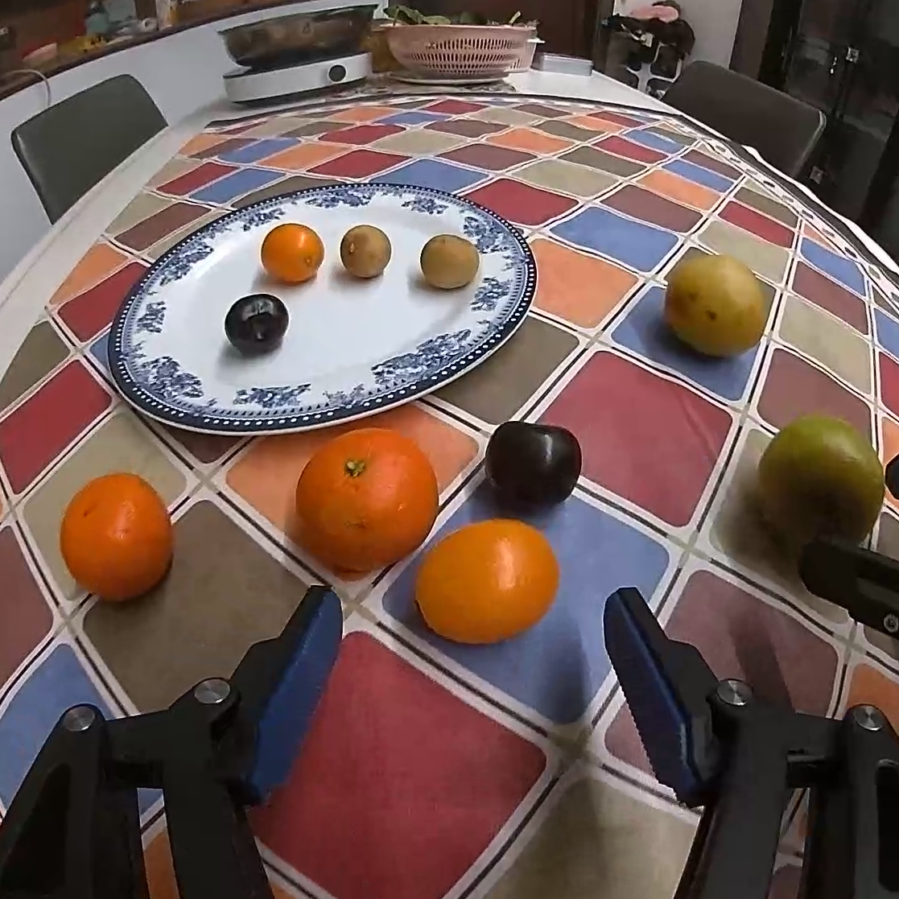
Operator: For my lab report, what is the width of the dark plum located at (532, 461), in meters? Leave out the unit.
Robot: 0.029
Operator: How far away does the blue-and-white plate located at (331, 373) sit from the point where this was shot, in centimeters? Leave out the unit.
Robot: 18.8
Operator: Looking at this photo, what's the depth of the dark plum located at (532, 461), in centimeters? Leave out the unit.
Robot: 14.5
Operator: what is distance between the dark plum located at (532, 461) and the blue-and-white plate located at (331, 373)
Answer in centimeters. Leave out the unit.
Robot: 9.2
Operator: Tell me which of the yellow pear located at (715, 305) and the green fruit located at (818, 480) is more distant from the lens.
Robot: yellow pear
